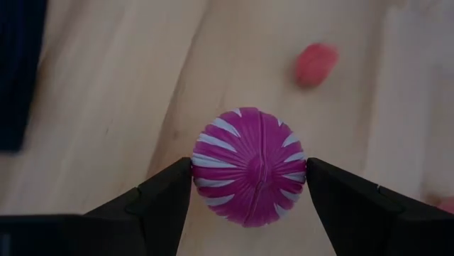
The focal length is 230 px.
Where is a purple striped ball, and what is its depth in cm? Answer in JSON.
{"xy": [250, 160], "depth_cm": 9.6}
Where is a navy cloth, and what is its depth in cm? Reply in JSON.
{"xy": [23, 13], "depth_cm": 13.2}
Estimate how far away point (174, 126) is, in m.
0.141
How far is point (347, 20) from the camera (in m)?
0.182
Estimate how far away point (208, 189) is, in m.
0.098
